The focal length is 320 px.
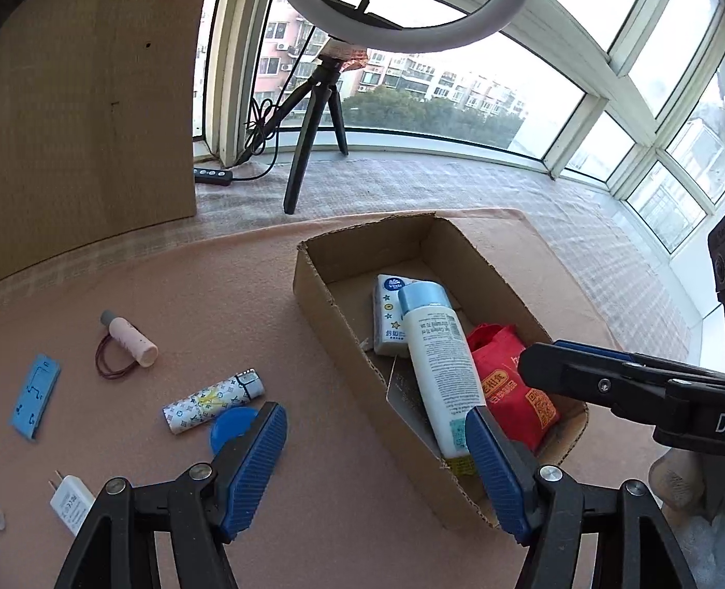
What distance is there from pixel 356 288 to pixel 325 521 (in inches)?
8.31

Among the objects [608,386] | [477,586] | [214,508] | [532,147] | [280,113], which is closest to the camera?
[214,508]

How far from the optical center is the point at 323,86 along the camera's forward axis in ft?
1.045

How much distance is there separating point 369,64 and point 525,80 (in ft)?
1.288

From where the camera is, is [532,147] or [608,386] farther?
[532,147]

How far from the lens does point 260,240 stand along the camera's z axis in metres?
0.324

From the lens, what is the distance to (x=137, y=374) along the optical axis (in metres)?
0.205

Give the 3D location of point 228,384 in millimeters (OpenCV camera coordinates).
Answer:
(-101, 65, 216)

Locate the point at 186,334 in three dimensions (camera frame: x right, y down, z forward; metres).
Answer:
(-0.150, 0.031, 0.240)

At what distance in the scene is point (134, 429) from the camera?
17.9 centimetres

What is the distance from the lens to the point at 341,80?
44.1 cm

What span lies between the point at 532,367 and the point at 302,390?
0.578 feet

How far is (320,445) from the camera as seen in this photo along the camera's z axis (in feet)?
0.708

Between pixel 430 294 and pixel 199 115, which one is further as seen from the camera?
pixel 199 115

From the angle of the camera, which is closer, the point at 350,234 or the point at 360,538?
the point at 360,538

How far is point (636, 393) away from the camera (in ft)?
0.241

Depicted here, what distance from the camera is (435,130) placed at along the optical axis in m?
0.597

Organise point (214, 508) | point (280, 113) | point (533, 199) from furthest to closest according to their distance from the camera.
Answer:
point (533, 199) > point (280, 113) > point (214, 508)

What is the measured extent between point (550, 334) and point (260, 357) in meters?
0.347

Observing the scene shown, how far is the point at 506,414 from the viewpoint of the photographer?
204 millimetres

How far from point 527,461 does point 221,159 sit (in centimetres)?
47.5

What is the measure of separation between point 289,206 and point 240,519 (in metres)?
0.345

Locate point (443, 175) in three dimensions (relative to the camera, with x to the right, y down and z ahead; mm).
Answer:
(145, -220, 544)
